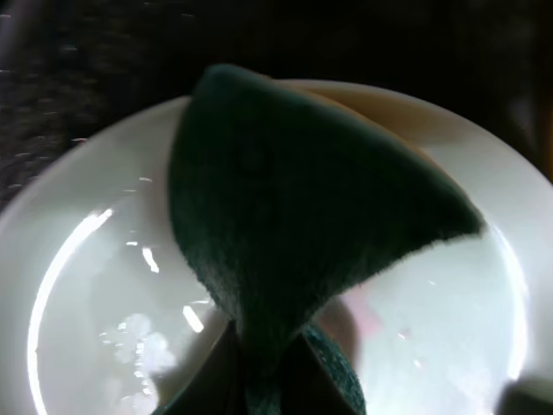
Input: Could you tell me how far apart the point at [520, 255] and the point at [502, 58] really are (centimetres)? Just the number.
Output: 6.0
Input: Between the point at [483, 148] and the point at [153, 16], how far is it (centimetres)? Just the number.
Output: 9.3
Input: For my depth test, please say which of the point at [4, 300] and the point at [207, 363] is the farther object.
Output: point at [4, 300]
Input: depth of the point at [520, 255]
Use centimetres. Just the number.
Output: 12.0
